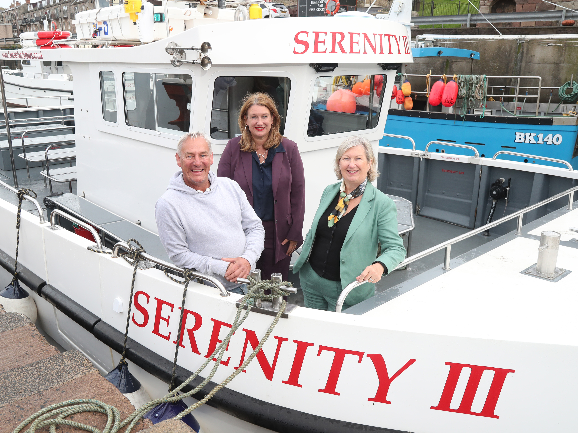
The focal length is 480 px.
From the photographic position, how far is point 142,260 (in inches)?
118

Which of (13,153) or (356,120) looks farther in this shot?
(13,153)

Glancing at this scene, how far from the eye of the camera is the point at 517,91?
38.0 ft

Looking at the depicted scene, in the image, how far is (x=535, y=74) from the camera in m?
16.6

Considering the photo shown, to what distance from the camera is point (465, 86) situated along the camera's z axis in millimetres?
12323

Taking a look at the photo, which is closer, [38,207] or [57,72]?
[38,207]

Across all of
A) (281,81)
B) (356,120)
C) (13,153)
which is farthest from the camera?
(13,153)

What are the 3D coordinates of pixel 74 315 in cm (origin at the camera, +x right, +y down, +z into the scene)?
(-163, 75, 363)

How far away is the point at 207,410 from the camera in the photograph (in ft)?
9.31

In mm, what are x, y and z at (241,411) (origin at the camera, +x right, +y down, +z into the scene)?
(-259, 1053, 2587)

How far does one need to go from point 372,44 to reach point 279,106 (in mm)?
867

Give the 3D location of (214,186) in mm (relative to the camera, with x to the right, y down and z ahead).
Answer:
(-405, -161, 2588)

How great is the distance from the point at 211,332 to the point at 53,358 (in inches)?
52.7

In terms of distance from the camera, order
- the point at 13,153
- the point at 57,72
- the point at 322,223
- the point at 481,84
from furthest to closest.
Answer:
the point at 57,72 > the point at 481,84 > the point at 13,153 > the point at 322,223

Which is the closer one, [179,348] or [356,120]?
[179,348]

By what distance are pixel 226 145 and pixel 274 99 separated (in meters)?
0.70

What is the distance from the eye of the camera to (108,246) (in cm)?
440

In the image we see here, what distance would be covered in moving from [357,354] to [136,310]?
1.52 m

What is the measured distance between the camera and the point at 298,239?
324 centimetres

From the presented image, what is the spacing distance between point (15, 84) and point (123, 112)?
73.6 feet

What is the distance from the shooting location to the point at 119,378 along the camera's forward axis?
3108 mm

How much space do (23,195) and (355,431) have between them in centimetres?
314

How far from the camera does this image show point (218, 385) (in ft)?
7.86
